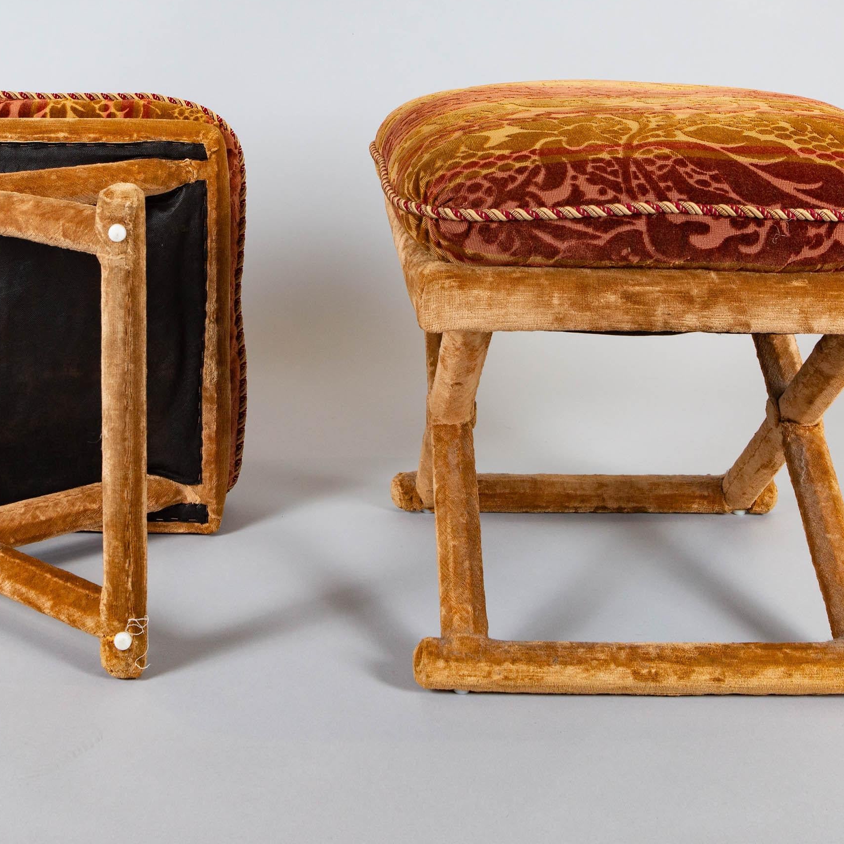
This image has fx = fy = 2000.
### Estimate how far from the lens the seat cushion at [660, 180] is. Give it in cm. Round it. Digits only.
155

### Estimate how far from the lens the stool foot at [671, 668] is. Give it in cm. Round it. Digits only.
164

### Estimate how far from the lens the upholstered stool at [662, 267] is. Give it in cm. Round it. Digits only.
158

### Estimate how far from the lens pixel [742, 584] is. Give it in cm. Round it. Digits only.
192

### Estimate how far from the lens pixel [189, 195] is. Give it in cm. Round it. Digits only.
196

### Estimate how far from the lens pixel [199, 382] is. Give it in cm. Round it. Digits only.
200

